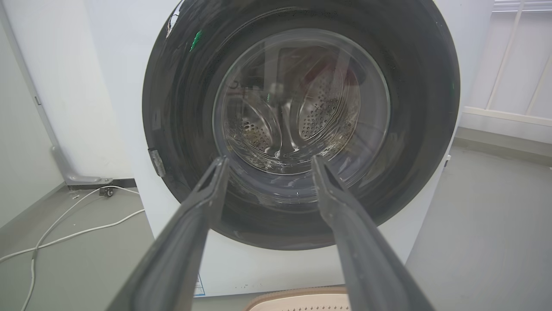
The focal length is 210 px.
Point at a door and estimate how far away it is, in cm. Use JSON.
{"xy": [181, 129], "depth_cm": 33.0}
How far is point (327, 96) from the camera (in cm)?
39.0
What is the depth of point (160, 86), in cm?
29.3
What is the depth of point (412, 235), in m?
0.502
